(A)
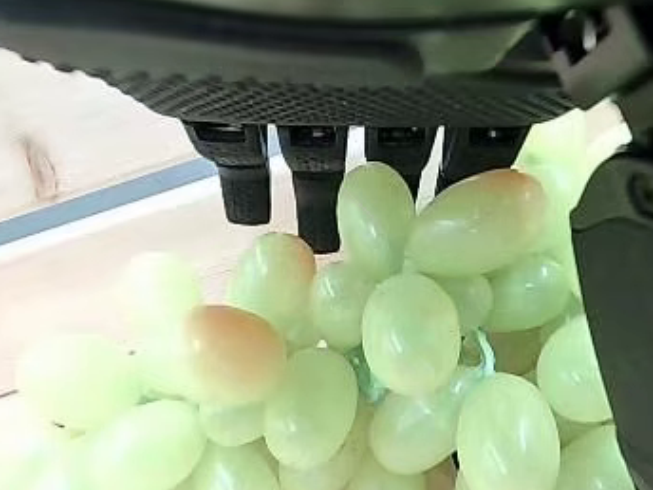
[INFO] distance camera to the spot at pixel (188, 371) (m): 0.115
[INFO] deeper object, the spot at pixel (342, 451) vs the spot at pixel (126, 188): spot at pixel (126, 188)
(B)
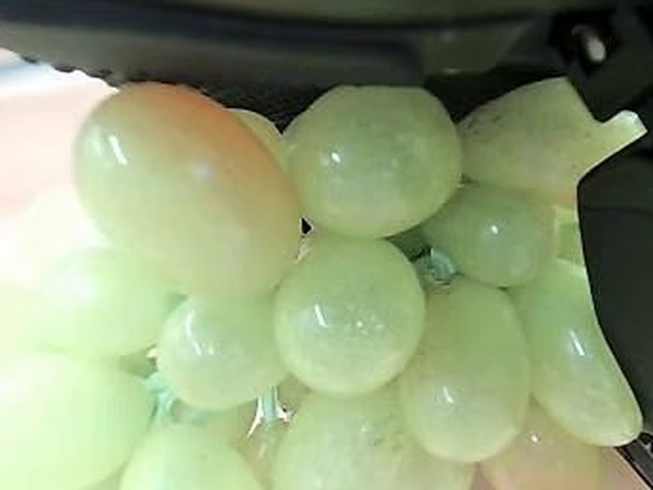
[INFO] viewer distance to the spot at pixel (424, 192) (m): 0.080
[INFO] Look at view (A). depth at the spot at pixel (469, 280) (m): 0.130
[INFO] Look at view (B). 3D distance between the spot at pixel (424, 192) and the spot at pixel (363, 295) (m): 0.016
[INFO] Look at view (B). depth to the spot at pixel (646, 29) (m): 0.054
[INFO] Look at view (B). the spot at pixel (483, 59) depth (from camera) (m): 0.065
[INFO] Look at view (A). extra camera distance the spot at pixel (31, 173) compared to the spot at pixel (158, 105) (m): 0.131
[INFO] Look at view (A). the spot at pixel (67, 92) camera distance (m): 0.204
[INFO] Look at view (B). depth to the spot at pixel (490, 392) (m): 0.082
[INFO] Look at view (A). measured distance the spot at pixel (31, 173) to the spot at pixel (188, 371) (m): 0.136
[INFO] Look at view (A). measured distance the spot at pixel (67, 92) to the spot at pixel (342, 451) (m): 0.153
